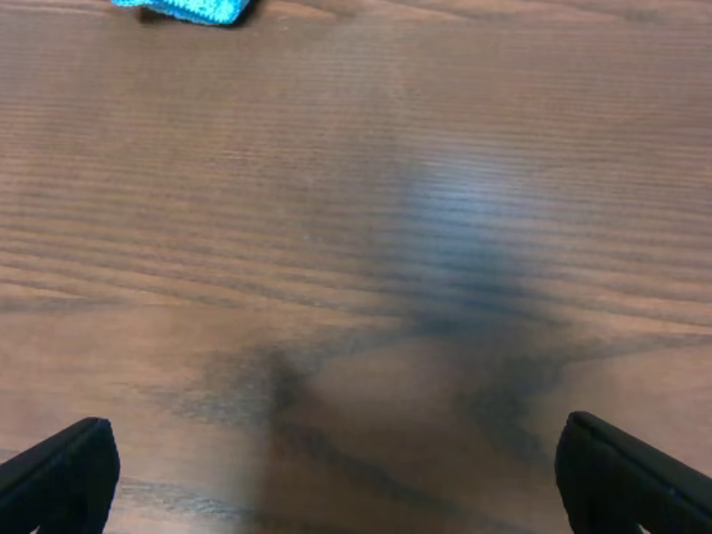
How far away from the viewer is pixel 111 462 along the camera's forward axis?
96 millimetres

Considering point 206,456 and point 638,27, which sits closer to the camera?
point 206,456

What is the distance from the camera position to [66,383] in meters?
0.18

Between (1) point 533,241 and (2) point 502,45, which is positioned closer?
(1) point 533,241

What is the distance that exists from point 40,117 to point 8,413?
0.502 ft

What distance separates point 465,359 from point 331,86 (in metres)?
0.15

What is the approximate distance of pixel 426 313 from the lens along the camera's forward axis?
196 millimetres

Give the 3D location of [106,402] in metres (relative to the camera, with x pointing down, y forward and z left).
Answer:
(0.053, 0.180, 0.097)

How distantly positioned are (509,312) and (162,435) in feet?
0.47

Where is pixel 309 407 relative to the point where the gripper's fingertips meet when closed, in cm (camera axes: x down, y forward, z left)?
(1.9, 8.5, 1.1)

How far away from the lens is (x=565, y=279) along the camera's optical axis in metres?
0.20

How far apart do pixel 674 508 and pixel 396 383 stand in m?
0.12

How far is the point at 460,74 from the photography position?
252 mm

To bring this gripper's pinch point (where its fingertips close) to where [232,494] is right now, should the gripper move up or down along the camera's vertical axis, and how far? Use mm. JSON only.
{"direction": "down", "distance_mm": 46}

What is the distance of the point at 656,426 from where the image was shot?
17.7 cm

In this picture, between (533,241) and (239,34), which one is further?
(239,34)

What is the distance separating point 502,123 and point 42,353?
0.754ft

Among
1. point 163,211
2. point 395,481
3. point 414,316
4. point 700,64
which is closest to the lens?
point 395,481

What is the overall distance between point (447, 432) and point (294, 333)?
69mm

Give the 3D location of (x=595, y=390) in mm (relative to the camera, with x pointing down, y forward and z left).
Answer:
(46, 183, -88)

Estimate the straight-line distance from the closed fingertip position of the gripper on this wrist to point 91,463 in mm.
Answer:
44

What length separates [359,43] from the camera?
26.3 cm

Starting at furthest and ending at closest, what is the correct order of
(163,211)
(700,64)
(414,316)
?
1. (700,64)
2. (163,211)
3. (414,316)

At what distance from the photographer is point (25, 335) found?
19.1cm

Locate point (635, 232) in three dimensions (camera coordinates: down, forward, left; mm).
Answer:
(-15, 211, -119)

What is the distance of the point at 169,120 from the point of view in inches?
9.47

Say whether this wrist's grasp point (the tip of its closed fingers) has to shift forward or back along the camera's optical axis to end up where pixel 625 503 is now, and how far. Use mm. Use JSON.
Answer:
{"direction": "back", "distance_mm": 23}
